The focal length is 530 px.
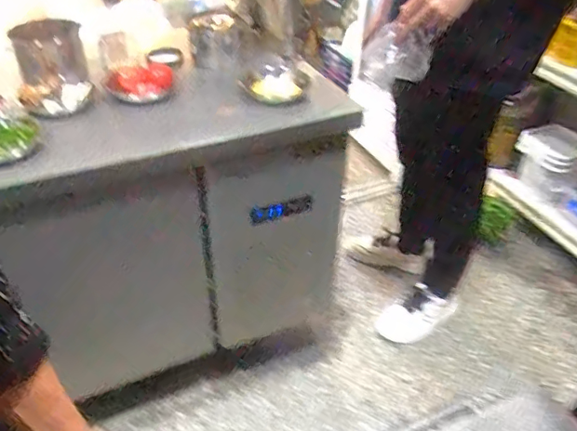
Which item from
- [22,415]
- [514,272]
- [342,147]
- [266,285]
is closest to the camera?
[22,415]

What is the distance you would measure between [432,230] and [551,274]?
1.326 feet

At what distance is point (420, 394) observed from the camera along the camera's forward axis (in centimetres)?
142.9

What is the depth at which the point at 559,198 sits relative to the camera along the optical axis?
5.781 ft

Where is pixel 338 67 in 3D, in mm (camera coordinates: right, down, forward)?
(242, -720, 2561)

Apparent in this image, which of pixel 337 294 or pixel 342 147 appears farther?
pixel 337 294

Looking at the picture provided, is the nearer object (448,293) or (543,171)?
(448,293)

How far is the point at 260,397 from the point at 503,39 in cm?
102.4

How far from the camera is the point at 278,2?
1214mm

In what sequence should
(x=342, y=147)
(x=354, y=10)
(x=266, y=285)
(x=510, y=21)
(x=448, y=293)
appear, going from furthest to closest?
(x=354, y=10) > (x=448, y=293) > (x=266, y=285) > (x=342, y=147) > (x=510, y=21)

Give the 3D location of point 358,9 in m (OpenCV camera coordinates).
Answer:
(0.313, -0.918, 2.351)

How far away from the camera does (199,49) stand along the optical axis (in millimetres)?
1157

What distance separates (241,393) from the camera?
140.0cm

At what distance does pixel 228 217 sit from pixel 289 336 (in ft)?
1.930

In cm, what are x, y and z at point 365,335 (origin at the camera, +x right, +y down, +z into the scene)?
(22.6, 35.4, 155.1)

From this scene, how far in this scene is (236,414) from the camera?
1.350 meters

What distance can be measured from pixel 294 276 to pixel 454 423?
0.584 m

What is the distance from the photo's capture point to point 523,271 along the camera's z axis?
1740 mm

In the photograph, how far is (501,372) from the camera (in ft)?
4.887

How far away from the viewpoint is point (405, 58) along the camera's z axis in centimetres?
111.5

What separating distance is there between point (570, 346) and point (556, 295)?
166 millimetres

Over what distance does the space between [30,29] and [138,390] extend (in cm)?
92.4

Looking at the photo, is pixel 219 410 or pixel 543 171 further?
pixel 543 171
